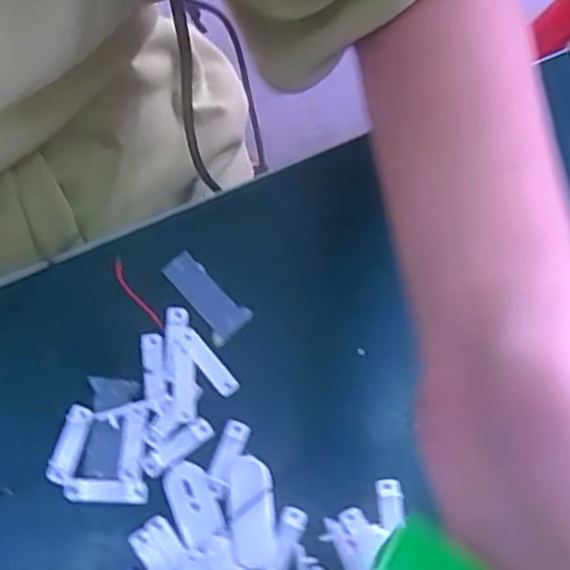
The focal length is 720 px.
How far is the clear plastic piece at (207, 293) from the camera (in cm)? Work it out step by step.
Edges: (171, 260), (236, 334)
Real size ≈ 5.0 cm
Apparent size = √((236 - 171)² + (334 - 260)²) = 98 px
Depth = focal length · real size / apparent size = 720 · 5.0 / 98 = 36.7 cm
